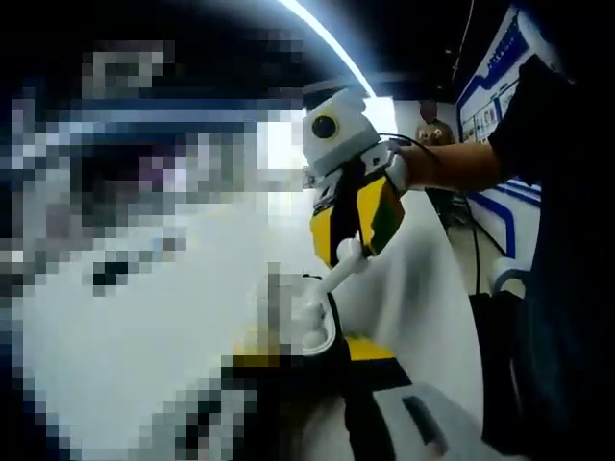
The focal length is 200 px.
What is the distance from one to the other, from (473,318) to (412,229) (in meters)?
0.230

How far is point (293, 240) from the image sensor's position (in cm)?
31.6

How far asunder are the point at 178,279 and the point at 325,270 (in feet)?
0.611

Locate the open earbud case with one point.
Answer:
(319, 325)

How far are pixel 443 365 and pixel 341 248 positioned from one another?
0.102 m

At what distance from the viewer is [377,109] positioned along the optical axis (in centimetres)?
368.1

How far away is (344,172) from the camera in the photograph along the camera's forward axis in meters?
0.175

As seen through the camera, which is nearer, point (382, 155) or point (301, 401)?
point (301, 401)

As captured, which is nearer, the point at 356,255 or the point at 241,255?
the point at 356,255

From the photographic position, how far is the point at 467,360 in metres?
0.086

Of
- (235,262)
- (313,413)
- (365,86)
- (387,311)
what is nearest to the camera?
(313,413)

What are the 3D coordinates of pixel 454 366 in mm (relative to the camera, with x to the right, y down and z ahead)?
(89, 80, 86)

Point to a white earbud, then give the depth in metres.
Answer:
(342,261), 0.099 metres

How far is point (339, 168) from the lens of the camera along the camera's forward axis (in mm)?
189

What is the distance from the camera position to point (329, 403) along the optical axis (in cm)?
8.3

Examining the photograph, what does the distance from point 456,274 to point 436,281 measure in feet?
0.113

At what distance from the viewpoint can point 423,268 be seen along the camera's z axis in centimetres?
20.4

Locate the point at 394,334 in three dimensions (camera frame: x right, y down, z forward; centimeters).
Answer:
(5.8, 6.7, 12.6)

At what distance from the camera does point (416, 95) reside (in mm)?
3148
